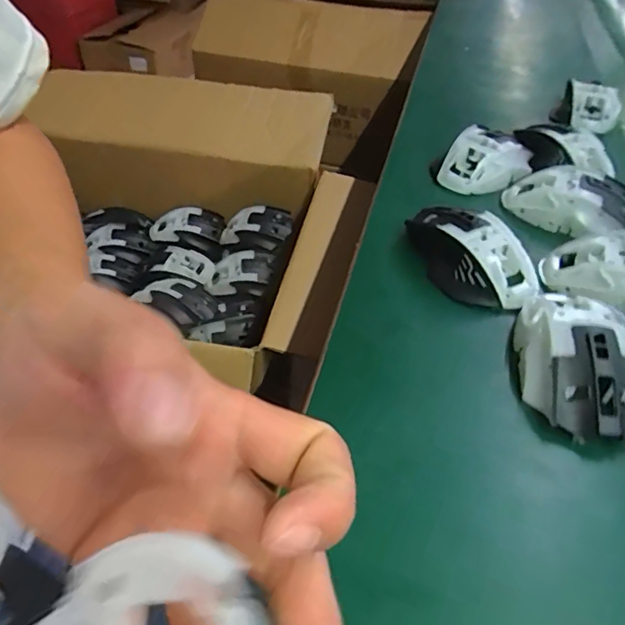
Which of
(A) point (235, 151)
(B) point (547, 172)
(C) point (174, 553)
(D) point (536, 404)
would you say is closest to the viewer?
(C) point (174, 553)

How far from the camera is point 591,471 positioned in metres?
0.286

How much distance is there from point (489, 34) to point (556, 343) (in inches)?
27.78

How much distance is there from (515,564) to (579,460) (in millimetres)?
69

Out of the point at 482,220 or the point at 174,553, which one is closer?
the point at 174,553

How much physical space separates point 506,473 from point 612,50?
953 mm

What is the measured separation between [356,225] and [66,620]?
0.607m

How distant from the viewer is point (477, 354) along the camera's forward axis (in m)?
0.348

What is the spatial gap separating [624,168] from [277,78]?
2.246ft

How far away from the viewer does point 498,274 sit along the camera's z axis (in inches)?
14.47

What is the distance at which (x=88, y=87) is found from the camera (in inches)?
38.86

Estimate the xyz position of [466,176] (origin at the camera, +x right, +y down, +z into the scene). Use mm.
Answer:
(145, -128, 481)

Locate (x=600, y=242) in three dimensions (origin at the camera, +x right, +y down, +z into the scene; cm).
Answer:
(21.1, -5.1, 37.7)

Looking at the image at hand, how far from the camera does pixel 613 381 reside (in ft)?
0.966

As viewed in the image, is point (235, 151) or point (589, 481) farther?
point (235, 151)

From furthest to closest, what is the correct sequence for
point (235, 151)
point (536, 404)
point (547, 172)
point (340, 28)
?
point (340, 28) → point (235, 151) → point (547, 172) → point (536, 404)

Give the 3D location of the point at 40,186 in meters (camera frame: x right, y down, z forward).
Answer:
(-0.162, -0.076, 0.308)

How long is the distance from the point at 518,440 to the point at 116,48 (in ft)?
7.632

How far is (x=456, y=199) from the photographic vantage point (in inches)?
18.97

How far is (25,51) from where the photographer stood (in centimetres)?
30.3

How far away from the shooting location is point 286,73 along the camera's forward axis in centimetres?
99.8

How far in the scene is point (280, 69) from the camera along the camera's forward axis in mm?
996
